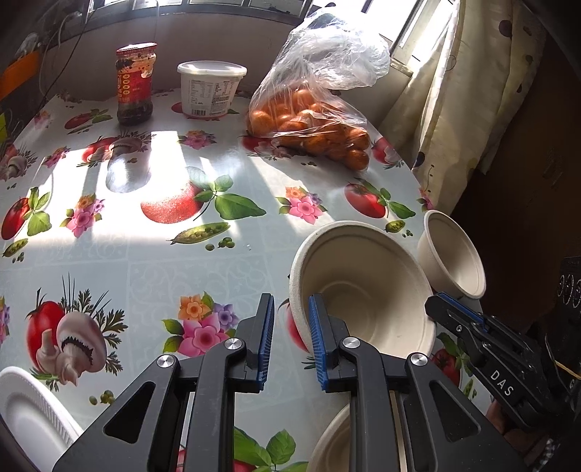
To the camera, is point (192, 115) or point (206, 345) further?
point (192, 115)

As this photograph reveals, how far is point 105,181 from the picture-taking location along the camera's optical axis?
183 mm

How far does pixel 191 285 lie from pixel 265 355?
10.6 cm

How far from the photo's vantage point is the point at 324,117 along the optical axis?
0.953 feet

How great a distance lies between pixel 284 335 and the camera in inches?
6.29

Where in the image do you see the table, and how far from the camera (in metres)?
(145, 254), 0.159 metres

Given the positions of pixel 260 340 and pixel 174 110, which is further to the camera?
pixel 174 110

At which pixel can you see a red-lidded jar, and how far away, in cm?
(135,84), 20.3 cm

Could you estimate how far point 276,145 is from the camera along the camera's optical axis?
12.37 inches

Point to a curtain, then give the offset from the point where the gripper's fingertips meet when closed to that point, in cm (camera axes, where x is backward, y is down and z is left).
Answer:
[454, 109], offset (-18.9, -32.8, -36.5)

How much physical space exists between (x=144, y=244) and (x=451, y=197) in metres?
0.590

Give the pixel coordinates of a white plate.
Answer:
(29, 414)

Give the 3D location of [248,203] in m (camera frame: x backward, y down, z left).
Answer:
(-0.226, -0.041, 0.041)

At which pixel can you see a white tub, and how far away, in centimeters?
(211, 89), 26.6 centimeters

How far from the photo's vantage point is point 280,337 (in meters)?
0.158

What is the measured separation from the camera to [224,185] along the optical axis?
23.1 cm

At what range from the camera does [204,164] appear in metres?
0.243

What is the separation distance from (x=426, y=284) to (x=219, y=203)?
20.7 centimetres

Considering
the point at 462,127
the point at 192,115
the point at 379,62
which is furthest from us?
the point at 462,127

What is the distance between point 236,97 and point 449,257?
50.4 centimetres

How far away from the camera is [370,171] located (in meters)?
0.356

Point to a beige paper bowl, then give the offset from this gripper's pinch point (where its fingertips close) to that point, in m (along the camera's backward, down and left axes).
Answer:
(363,287), offset (-0.060, 0.006, -0.068)

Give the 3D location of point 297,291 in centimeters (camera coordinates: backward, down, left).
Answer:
(-12.9, 2.9, -0.5)
